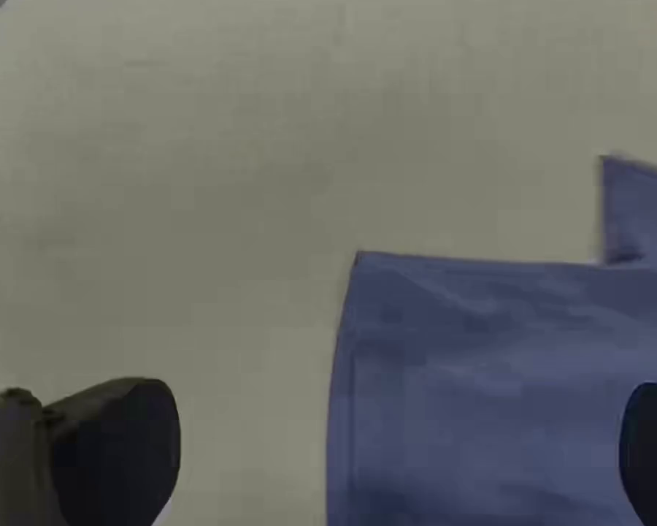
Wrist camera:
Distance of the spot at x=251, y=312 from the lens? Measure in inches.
about 8.8 inches
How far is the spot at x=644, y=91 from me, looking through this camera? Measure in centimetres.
about 24.6 centimetres
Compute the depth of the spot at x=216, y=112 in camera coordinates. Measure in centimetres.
about 30.3 centimetres
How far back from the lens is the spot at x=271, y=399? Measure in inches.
about 7.9 inches
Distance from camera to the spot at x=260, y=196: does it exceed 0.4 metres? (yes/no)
no
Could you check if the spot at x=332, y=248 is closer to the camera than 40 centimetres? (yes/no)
yes
